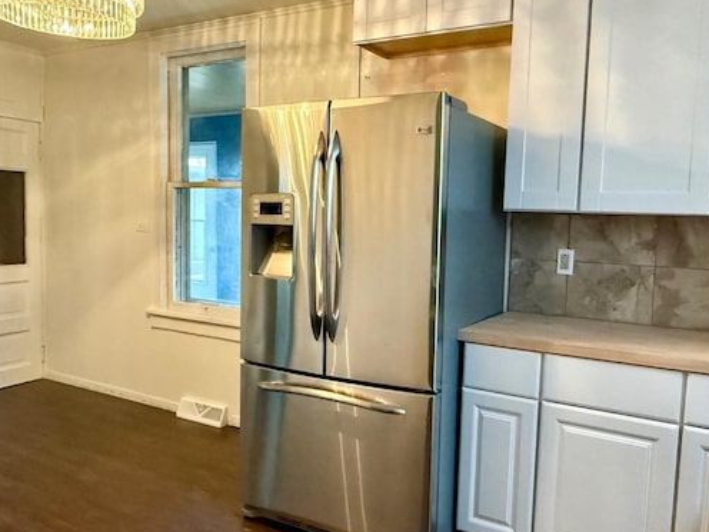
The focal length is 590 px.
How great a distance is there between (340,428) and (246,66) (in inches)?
88.8

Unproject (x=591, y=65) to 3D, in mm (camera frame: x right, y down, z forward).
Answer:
(887, -753, 2194)

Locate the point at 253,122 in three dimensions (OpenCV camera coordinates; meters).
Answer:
(-0.41, -0.59, 2.41)

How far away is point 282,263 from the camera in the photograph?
7.88ft

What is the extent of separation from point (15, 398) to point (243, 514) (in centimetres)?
245

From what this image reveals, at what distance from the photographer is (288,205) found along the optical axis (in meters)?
2.32

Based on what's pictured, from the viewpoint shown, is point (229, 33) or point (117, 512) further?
point (229, 33)

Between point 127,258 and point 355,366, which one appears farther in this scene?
point 127,258

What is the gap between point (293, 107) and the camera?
231 cm

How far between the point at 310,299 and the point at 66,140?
2982mm

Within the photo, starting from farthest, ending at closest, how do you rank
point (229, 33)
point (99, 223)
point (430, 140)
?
point (99, 223)
point (229, 33)
point (430, 140)

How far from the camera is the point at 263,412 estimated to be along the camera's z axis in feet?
8.11

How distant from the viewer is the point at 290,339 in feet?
7.76

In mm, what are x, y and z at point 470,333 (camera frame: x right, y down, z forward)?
(445, 259, 2239)

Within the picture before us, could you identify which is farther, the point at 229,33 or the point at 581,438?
the point at 229,33

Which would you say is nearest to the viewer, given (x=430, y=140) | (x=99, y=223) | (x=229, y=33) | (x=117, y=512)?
(x=430, y=140)

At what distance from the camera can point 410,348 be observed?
2129 mm

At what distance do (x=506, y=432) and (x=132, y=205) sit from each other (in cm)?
294

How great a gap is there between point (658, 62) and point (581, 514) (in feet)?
5.35

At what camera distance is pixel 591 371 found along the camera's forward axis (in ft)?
6.68

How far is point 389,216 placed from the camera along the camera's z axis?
84.2 inches

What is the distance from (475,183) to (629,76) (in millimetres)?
666

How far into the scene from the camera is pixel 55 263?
4469 millimetres
